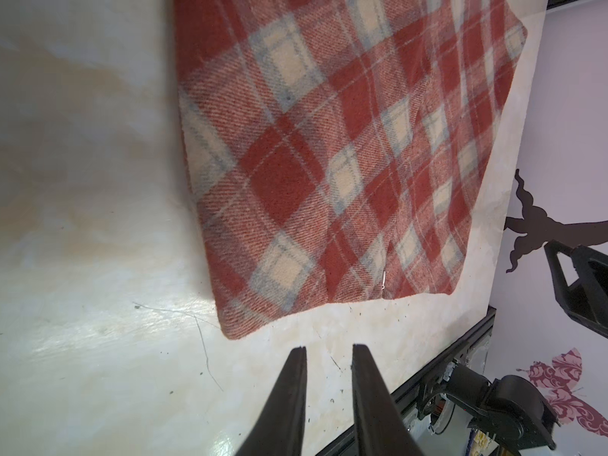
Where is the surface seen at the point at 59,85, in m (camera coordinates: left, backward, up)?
(0.102, -0.115, 0.056)

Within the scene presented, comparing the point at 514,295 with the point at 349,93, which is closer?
the point at 349,93

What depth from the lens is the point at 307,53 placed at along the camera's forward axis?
163 millimetres

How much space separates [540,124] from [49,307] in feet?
2.84

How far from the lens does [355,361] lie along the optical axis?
0.275 feet

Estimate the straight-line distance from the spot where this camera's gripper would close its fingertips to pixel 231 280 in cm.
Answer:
7.6

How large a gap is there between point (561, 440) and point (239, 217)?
0.91 metres

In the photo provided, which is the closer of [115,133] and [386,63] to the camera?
[115,133]

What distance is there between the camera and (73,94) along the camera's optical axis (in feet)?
0.38

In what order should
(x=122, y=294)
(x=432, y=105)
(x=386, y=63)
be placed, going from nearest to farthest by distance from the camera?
1. (x=122, y=294)
2. (x=386, y=63)
3. (x=432, y=105)

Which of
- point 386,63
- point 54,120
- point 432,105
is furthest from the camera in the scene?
point 432,105

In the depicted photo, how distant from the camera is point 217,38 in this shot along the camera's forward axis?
13.1 cm

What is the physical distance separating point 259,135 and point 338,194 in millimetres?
76

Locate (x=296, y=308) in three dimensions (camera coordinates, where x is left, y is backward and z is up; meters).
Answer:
(0.004, -0.190, -0.054)

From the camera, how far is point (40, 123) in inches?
4.49

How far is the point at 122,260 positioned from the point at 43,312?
3.4 centimetres

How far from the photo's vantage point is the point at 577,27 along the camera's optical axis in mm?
504

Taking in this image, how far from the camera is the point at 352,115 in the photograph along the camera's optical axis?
193 millimetres

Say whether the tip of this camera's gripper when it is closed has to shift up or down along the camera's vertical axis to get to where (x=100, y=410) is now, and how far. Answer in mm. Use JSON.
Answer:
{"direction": "down", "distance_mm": 44}

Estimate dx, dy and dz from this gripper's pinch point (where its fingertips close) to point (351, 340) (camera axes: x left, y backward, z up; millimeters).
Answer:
(-44, -182, -67)

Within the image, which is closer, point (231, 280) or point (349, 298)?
point (231, 280)

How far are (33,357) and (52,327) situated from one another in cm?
1.3

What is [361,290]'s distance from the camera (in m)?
0.24

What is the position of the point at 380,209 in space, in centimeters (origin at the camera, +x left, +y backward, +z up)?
(-7.6, -24.2, 1.7)

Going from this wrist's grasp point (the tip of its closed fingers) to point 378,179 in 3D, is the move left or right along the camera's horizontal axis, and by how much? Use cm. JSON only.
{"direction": "right", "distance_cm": 6.3}

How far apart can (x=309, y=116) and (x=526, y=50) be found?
59.8 cm

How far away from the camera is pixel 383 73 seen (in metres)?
0.21
